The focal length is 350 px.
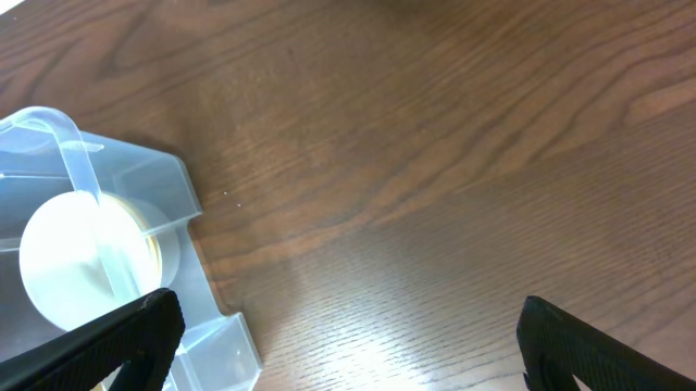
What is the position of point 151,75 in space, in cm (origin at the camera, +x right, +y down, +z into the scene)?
(-19.0, -11.7, 34.5)

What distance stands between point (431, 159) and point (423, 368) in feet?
0.62

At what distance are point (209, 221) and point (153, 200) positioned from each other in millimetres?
52

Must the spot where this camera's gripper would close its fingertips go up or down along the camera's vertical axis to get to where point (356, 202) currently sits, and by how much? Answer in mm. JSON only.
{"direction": "up", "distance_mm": 27}

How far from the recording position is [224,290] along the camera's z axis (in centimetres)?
34.2

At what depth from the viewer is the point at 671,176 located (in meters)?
0.28

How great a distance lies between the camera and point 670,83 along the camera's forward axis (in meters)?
0.28

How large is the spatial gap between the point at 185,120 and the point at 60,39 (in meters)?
0.16

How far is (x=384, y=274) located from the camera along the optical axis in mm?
317

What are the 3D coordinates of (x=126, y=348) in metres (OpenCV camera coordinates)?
(-0.046, 0.032, 0.074)

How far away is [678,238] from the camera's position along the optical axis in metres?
0.28

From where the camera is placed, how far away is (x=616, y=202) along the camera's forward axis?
0.28 meters

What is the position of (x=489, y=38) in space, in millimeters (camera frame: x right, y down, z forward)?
(122, -131, 294)

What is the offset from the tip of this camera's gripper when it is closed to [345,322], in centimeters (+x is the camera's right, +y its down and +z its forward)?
(0.1, 8.3, 23.0)

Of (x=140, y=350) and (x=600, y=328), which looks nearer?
(x=140, y=350)

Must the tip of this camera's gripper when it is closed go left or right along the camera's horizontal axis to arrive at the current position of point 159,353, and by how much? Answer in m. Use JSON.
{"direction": "left", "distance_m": 0.045}

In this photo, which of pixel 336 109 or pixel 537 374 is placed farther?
pixel 336 109

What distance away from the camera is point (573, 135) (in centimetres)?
28.7

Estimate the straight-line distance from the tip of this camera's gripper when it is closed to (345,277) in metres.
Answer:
0.23

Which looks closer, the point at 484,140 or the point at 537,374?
the point at 537,374

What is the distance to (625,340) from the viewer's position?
288 millimetres

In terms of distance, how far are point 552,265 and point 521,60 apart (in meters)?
0.17

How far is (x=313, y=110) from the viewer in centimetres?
32.1

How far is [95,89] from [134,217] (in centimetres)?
17.1

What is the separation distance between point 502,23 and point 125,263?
336 millimetres
